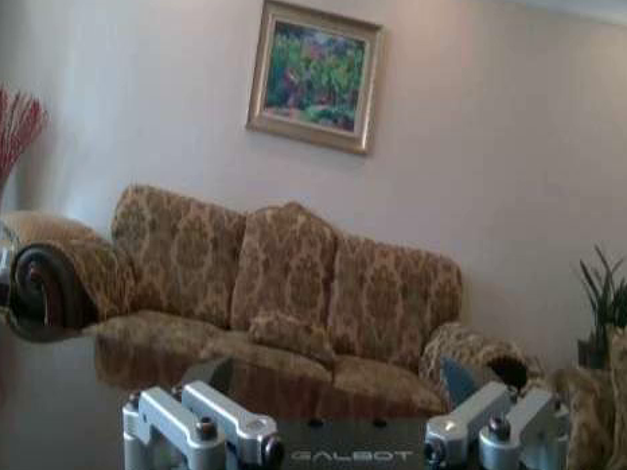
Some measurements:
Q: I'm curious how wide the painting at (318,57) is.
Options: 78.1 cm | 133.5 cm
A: 78.1 cm
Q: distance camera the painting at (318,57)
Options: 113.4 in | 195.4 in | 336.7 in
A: 113.4 in
